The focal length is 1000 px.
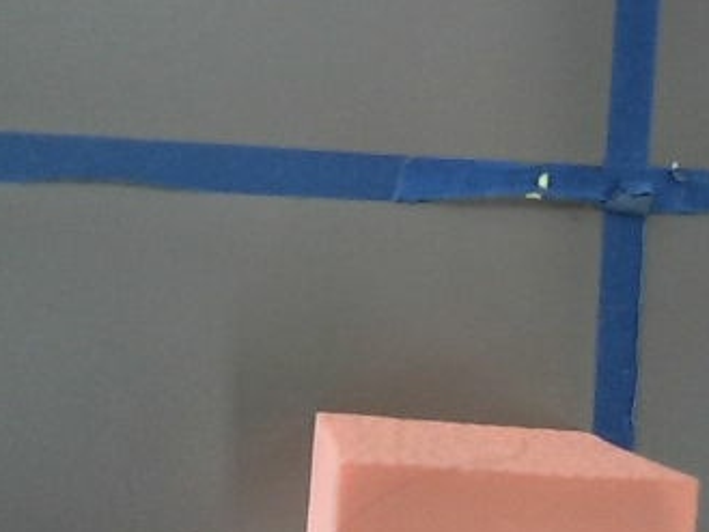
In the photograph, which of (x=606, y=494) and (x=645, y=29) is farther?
(x=645, y=29)

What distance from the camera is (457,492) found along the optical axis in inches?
4.92

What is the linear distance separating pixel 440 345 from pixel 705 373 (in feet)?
0.17

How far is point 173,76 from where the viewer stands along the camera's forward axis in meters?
0.18

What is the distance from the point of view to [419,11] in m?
0.19

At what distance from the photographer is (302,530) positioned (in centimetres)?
18.3

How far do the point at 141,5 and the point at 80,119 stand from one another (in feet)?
0.08

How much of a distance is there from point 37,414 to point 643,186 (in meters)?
0.12

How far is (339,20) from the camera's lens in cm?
18.7

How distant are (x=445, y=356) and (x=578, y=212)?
0.04 metres

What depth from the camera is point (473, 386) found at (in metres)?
0.18

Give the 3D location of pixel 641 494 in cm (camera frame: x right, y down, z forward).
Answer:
(3.7, 3.0, 12.6)

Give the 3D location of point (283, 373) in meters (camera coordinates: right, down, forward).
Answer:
(-0.013, 0.020, 0.184)

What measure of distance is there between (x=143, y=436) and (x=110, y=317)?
2.2 cm

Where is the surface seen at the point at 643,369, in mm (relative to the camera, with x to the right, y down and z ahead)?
(55, 20, 187)

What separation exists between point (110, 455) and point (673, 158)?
0.12 metres

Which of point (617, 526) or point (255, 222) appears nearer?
point (617, 526)

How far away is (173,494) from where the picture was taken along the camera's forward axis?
7.19 inches

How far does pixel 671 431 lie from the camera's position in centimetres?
18.7

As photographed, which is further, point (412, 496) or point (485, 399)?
point (485, 399)

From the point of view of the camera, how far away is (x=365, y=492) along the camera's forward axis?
0.410ft
